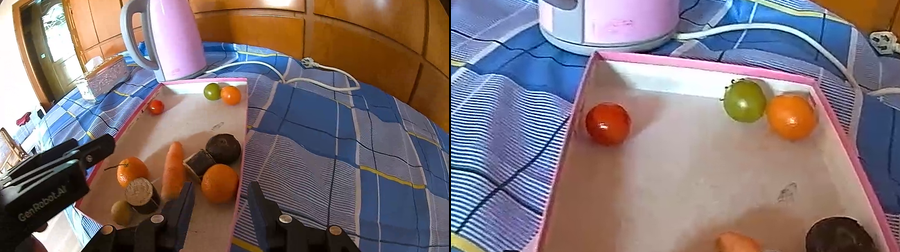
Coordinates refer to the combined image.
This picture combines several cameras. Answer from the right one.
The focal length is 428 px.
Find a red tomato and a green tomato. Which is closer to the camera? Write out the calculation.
Red tomato: pixel (608, 123), depth ≈ 28.0 cm
Green tomato: pixel (743, 99), depth ≈ 31.3 cm
Comparison: 28.0 < 31.3
Closer to the camera: red tomato
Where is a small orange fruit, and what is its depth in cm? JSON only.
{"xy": [791, 116], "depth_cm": 30.4}
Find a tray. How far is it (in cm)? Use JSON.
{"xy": [566, 216], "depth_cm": 23.3}
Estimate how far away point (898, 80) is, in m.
0.42
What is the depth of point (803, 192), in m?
0.27
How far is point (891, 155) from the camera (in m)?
0.33
